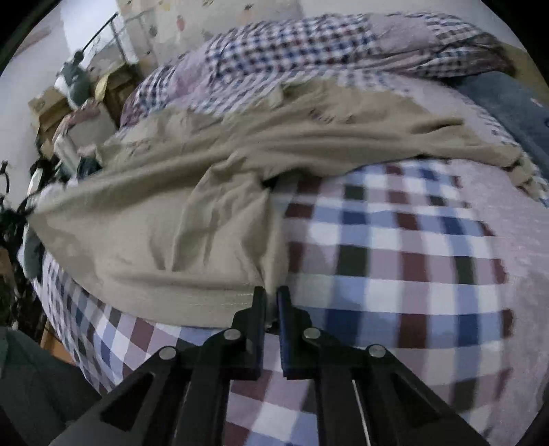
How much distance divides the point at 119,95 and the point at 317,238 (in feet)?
5.465

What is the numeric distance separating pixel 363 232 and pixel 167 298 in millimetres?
167

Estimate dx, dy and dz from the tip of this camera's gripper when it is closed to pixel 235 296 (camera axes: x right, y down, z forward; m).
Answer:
(-0.026, 0.004, 0.013)

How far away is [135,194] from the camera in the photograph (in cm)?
20.4

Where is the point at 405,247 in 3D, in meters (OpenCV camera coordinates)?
(0.106, 0.008, 0.142)

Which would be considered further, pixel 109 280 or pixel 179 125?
pixel 179 125

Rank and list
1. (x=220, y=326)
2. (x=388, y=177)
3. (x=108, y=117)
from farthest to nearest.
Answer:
(x=108, y=117)
(x=388, y=177)
(x=220, y=326)

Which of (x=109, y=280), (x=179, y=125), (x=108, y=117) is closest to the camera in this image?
(x=109, y=280)

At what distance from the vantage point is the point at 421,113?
0.865 ft

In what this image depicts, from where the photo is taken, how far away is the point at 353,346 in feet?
0.372

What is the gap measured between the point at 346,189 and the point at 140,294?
0.222 m

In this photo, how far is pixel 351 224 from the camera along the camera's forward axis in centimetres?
17.1

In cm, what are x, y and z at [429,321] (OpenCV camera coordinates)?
(10.6, 5.6, 10.5)

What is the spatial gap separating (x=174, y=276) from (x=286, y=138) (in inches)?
7.66

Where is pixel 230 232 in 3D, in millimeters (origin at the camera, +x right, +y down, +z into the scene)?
(-32, -4, 162)

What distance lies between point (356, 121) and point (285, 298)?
298 millimetres

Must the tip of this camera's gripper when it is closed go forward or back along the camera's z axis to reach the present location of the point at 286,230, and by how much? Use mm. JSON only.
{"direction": "forward", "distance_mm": 51}

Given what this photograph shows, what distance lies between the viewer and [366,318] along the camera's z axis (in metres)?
0.121

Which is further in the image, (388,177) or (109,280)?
(388,177)

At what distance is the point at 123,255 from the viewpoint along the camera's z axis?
0.173 metres

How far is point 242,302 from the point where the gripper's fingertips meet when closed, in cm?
2.5

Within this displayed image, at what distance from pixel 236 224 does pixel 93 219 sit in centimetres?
20.1

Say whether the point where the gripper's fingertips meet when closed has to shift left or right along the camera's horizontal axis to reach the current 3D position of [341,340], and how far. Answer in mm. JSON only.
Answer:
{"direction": "right", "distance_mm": 44}

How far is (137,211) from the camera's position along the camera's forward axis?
7.86 inches

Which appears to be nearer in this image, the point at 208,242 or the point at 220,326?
the point at 220,326

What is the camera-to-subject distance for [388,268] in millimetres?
137

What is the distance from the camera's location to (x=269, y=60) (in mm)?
565
